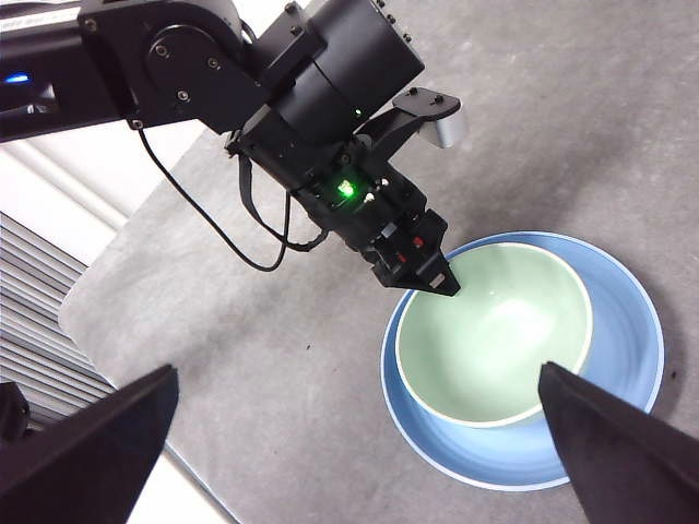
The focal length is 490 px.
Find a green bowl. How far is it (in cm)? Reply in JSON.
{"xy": [492, 329], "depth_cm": 38.5}
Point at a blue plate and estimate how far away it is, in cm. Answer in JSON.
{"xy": [625, 349], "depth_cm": 34.0}
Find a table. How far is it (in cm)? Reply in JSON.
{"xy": [274, 361], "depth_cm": 48.6}
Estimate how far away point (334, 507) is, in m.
0.379
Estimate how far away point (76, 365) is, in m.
1.461
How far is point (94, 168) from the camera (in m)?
1.328
